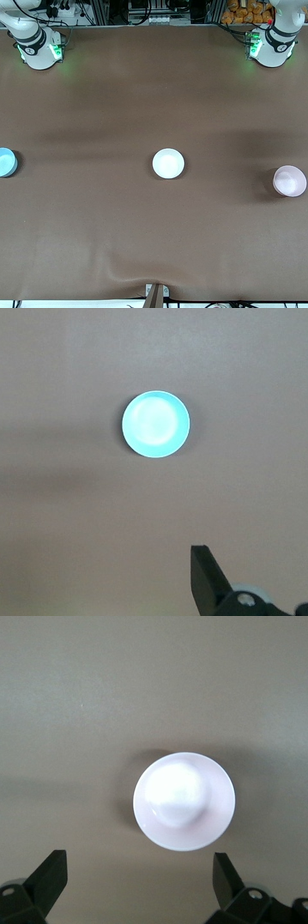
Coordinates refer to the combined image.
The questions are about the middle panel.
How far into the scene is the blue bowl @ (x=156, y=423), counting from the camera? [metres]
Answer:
0.60 m
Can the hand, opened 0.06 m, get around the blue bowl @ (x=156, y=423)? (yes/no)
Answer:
no
